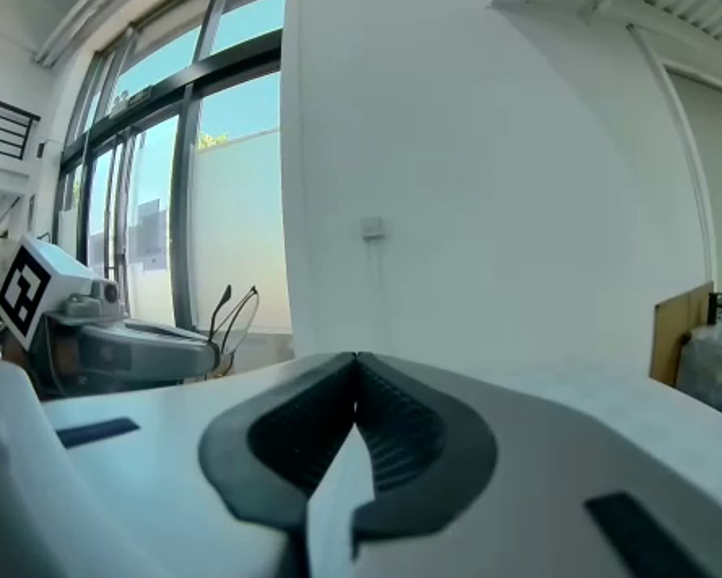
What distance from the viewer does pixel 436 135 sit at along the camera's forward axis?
83.2cm

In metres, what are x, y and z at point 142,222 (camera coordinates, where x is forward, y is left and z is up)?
(1.479, 1.693, 0.423)

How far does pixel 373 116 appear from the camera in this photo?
0.858 meters

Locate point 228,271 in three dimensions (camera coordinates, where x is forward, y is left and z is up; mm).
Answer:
(1413, 813, 85)

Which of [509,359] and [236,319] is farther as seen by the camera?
[236,319]

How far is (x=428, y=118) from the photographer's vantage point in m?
0.824

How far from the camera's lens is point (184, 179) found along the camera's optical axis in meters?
1.364

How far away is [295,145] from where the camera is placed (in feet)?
3.009

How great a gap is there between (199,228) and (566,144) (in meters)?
2.090

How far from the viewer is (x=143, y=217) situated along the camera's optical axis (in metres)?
1.472

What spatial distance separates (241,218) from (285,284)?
19.10 inches

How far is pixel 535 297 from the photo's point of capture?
2.816ft

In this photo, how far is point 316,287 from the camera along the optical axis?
3.235 ft

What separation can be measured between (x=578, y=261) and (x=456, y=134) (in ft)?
2.392

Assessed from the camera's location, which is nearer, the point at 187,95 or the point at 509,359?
the point at 509,359

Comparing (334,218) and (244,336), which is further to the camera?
(244,336)

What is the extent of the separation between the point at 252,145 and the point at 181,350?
1.559 m
